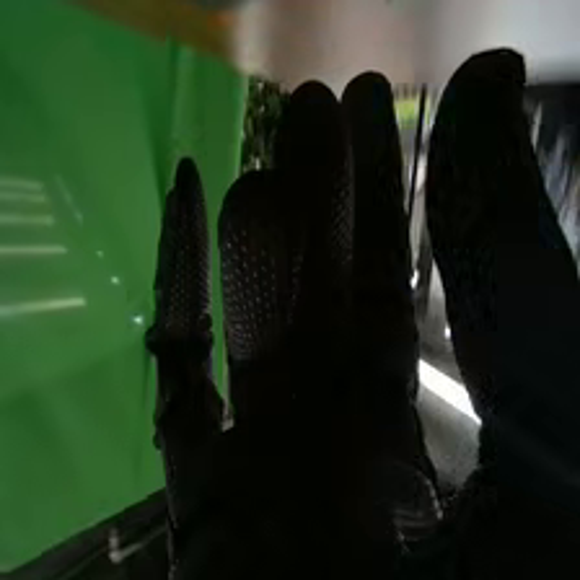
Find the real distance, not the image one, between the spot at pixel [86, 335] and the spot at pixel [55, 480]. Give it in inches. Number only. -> 12.6
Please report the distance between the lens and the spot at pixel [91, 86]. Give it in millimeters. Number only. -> 1006
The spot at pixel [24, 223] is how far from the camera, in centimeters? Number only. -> 92.4
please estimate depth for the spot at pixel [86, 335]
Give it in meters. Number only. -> 1.084
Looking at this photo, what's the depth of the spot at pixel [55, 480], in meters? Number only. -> 1.075
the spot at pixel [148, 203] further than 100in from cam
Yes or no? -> No
